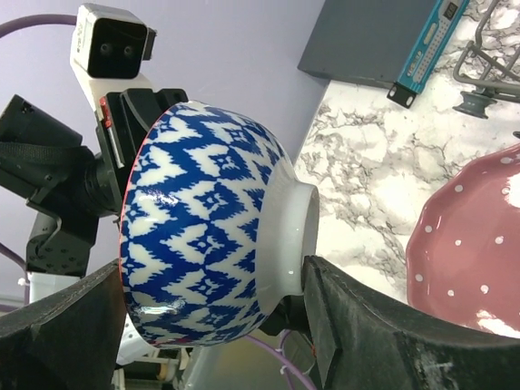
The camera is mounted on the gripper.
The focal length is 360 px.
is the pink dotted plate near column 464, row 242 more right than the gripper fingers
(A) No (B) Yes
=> B
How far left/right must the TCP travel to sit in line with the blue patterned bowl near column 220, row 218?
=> 0.2 centimetres to the right.
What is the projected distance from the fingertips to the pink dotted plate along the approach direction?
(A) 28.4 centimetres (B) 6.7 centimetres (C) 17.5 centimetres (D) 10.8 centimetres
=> D
